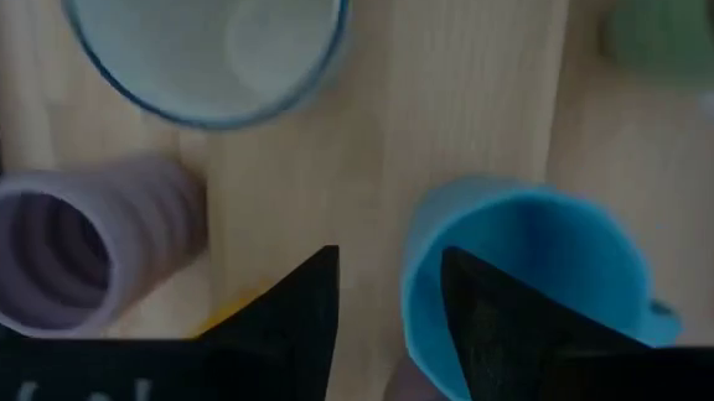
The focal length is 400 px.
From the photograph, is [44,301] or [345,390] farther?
[345,390]

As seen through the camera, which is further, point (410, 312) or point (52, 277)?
point (52, 277)

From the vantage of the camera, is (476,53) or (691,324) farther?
(691,324)

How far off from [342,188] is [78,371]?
0.191m

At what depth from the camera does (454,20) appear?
205 millimetres

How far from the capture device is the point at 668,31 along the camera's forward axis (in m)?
0.175

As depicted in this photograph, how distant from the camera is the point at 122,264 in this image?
188mm

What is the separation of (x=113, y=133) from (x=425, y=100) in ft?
0.668

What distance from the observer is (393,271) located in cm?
23.4

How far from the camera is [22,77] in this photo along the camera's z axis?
0.259 meters

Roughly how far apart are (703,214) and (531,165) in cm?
15.0

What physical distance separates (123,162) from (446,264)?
0.207 meters

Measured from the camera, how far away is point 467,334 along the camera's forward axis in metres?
0.088

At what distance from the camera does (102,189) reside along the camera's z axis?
7.63 inches

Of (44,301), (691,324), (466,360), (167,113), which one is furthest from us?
(691,324)

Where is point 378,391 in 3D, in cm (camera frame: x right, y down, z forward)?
(1.4, 12.0, 25.1)

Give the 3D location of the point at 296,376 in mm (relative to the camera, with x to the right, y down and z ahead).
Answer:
(-9, 27, 61)

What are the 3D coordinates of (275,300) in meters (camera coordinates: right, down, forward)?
(-0.015, 0.018, 0.073)

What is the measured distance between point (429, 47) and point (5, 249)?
24.1 cm

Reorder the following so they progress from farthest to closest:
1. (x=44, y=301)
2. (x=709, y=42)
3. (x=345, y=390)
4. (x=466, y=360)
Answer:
(x=345, y=390), (x=44, y=301), (x=709, y=42), (x=466, y=360)

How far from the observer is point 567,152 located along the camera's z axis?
261 mm

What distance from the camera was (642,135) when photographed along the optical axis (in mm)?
257

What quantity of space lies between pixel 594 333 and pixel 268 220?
18.9 centimetres
